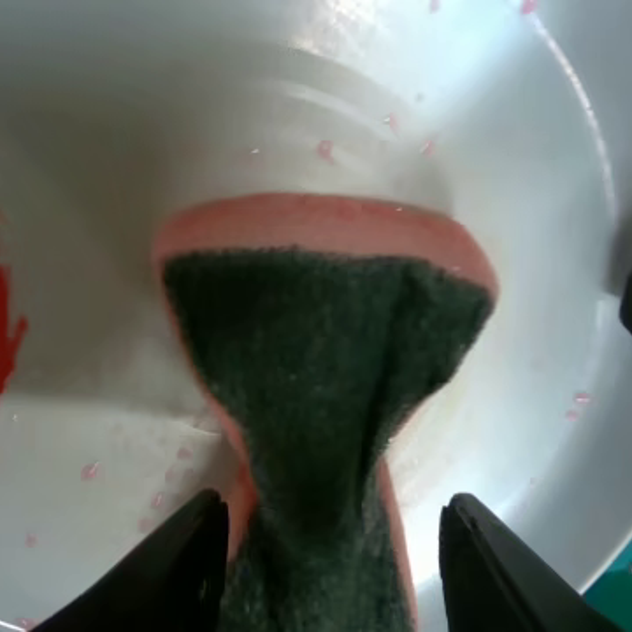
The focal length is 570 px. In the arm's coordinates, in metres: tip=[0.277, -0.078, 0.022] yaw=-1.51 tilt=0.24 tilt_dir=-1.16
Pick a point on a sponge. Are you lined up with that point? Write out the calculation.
Sponge: pixel (330, 290)
Going straight down, the gripper lands at: (329, 519)
Gap right in the image ≈ -0.001 m
Gap up in the image ≈ 0.043 m
Image right, in the arm's axes = (cos(yaw), sin(yaw)) = (cos(-1.51), sin(-1.51)) = (0.061, -0.998)
Image up, in the arm's axes = (-sin(yaw), cos(yaw)) = (0.998, 0.061)
Move = gap right × image right + gap up × image up = -0.001 × (0.061, -0.998) + 0.043 × (0.998, 0.061) = (0.043, 0.004) m
Target = tip + move = (0.277, -0.078) + (0.043, 0.004) = (0.320, -0.074) m
Distance to move = √(0.043² + 0.004²) = 0.043 m
Lined up (within 0.02 m)? 0.043 ≥ 0.02, so no
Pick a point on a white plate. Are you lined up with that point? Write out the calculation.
White plate: pixel (538, 122)
Going straight down, the gripper lands at: (329, 519)
Gap right in the image ≈ 0.044 m
Gap up in the image ≈ 0.061 m
Image right, in the arm's axes = (cos(yaw), sin(yaw)) = (cos(-1.51), sin(-1.51)) = (0.061, -0.998)
Image up, in the arm's axes = (-sin(yaw), cos(yaw)) = (0.998, 0.061)
Move = gap right × image right + gap up × image up = 0.044 × (0.061, -0.998) + 0.061 × (0.998, 0.061) = (0.064, -0.040) m
Target = tip + move = (0.277, -0.078) + (0.064, -0.040) = (0.341, -0.118) m
Distance to move = √(0.064² + (-0.040)²) = 0.075 m
Lined up (within 0.02 m)? 0.075 ≥ 0.02, so no
